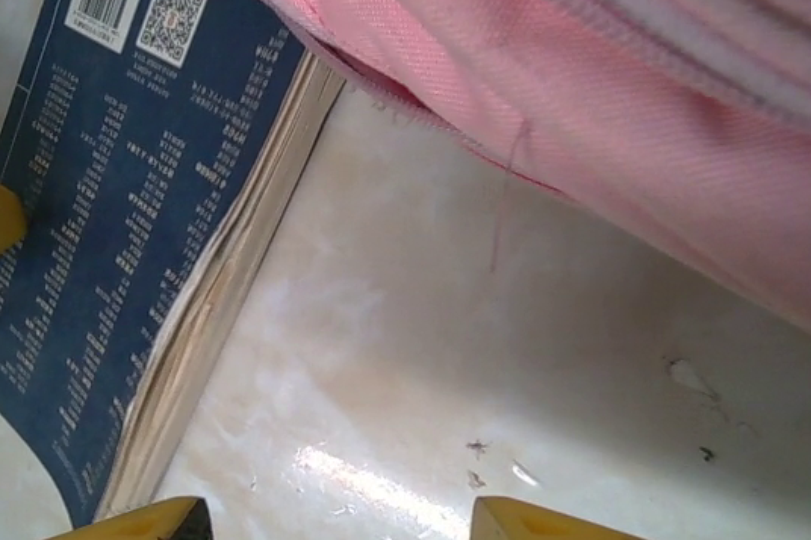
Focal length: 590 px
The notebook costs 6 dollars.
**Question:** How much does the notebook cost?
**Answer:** The notebook costs 6 dollars.

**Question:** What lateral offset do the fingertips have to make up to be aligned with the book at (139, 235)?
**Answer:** 70 millimeters to the left

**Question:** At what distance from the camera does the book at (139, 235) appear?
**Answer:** around 203 millimeters

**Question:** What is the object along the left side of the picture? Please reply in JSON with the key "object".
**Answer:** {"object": "book"}

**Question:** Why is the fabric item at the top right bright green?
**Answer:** It's pink, not green.

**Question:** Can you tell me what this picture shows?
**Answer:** A close-up of a pale, marbled surface with bits of debris on it, a worn dark blue book on the left, a pink fabric item with a zipper at the upper right, and yellow gripper tips at the edges.

